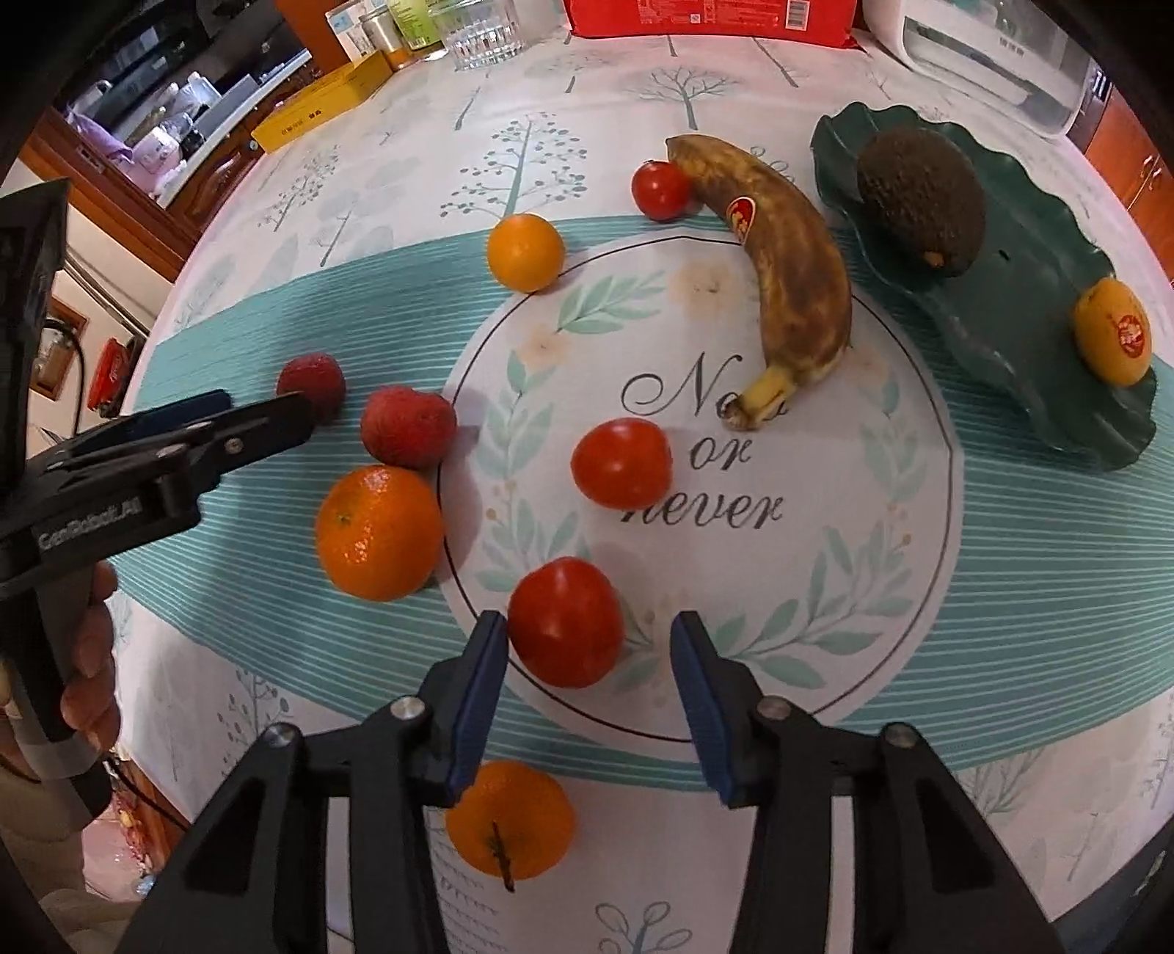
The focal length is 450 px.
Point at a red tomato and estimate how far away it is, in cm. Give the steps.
Location: (565, 621)
Edges: (536, 569), (599, 681)
Size in the image = √((599 - 536)² + (681 - 569)²) = 129 px
True size ≈ 3.6 cm
Distance from the camera = focal length · true size / size in the image = 450 · 3.6 / 129 = 12.6 cm
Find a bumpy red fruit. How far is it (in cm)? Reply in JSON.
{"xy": [408, 425], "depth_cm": 13.7}
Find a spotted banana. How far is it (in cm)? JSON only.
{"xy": [785, 271], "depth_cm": 12.5}
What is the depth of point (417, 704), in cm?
7.5
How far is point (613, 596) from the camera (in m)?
0.124
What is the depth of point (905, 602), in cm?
12.0
